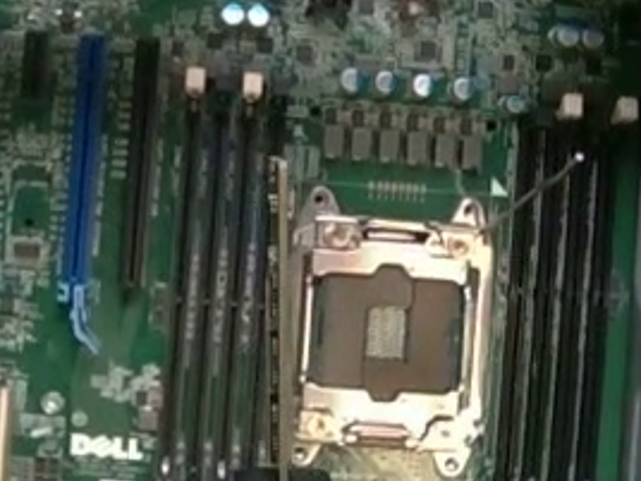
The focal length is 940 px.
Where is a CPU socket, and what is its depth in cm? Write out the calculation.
Pixel: (393, 290)
Endpoints: (385, 445), (396, 221)
Apparent size = sqrt((396 - 385)^2 + (445 - 221)^2) = 224 px
Real size ≈ 8.3 cm
Depth = focal length * real size / apparent size = 940 * 8.3 / 224 = 34.8 cm
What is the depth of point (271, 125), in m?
0.351
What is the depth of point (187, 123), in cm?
35.0
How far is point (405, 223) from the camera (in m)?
0.349
